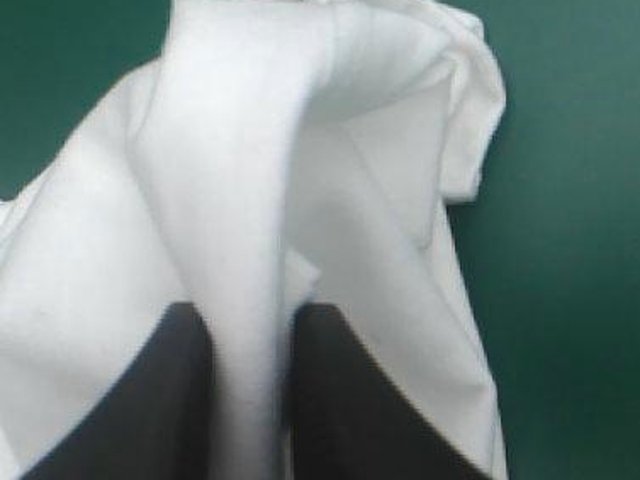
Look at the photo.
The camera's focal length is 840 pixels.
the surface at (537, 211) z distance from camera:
182 mm
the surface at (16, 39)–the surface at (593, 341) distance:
168 mm
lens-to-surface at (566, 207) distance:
180 mm
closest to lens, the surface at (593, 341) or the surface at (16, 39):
the surface at (593, 341)
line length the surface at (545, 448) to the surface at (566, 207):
49 mm
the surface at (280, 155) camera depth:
106 mm
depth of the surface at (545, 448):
182 mm
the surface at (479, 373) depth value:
180 mm
